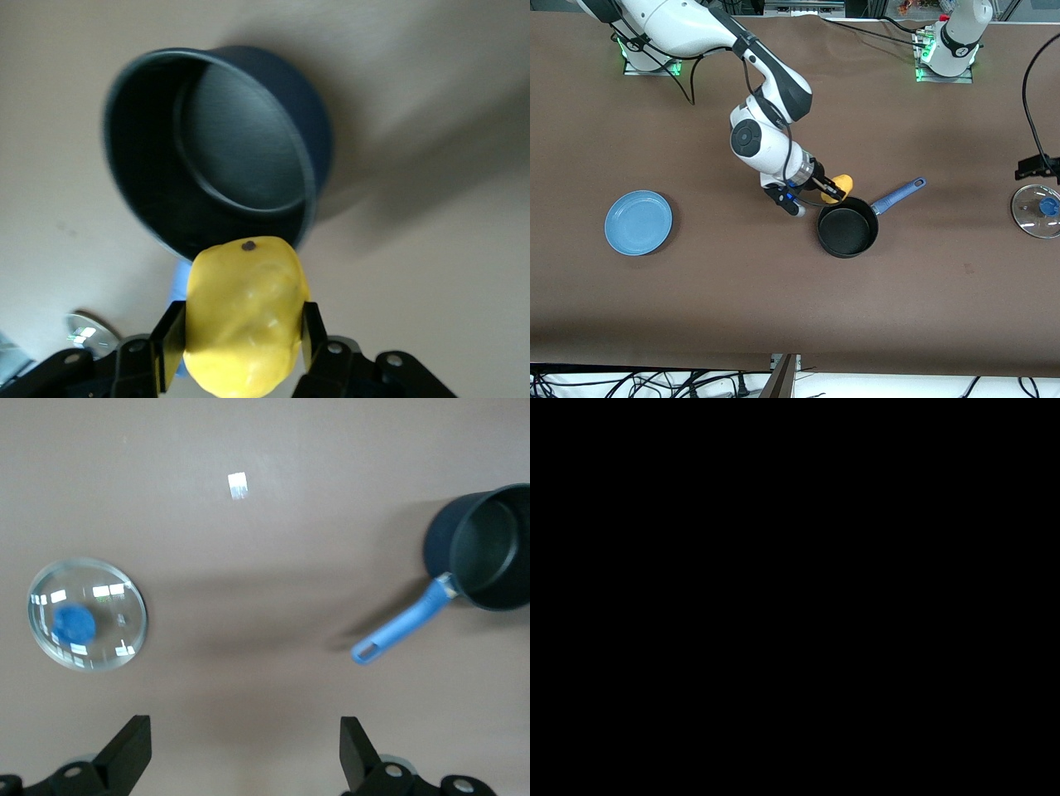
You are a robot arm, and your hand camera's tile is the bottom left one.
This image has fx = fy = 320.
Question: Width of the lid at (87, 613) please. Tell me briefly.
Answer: Measured across, the lid at (87, 613) comes to 16.9 cm.

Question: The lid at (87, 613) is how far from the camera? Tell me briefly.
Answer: The range from the camera to the lid at (87, 613) is 42.9 cm.

